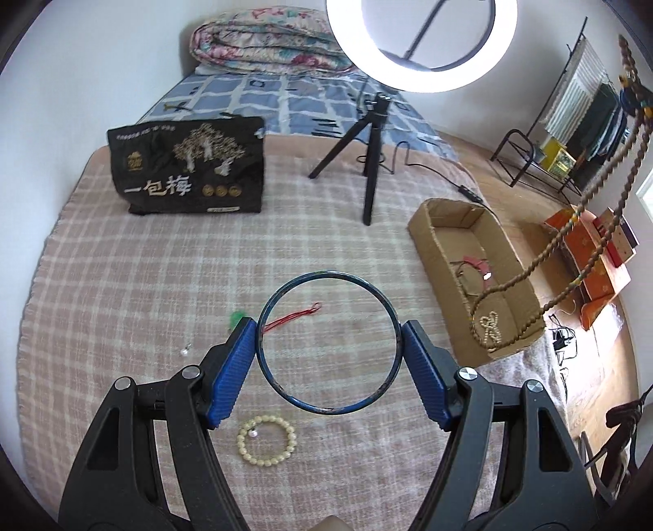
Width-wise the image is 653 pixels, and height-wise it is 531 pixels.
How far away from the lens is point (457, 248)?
1.317 feet

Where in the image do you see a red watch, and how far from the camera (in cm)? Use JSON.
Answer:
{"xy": [476, 266], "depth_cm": 31.6}

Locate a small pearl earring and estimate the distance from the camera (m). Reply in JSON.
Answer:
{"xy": [186, 350], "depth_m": 0.233}

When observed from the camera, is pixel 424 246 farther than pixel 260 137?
Yes

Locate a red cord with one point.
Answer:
(292, 316)

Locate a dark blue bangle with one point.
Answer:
(327, 276)

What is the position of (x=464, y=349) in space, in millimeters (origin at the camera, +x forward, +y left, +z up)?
(275, -178, -119)

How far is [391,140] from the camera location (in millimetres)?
628

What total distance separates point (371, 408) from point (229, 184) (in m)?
0.33

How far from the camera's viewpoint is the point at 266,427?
0.686 ft

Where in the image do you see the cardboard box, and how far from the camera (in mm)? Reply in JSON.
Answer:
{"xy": [441, 213], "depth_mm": 400}

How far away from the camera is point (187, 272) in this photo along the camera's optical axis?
0.933 ft

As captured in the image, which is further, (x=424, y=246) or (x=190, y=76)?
(x=190, y=76)

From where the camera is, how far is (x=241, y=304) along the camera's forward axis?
0.28m

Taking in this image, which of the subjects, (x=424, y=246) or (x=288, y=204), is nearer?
(x=424, y=246)

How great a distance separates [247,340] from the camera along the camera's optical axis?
10.1 cm

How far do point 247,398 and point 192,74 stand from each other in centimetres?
119.4

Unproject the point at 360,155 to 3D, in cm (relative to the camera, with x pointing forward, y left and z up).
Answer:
(51.5, -7.3, 22.2)

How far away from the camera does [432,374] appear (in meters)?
0.08

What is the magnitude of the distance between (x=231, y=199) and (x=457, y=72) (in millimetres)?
365

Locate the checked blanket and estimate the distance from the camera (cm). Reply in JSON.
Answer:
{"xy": [123, 286], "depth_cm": 24.8}

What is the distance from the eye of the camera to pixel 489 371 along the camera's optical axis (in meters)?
0.29

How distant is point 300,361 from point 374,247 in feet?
0.65
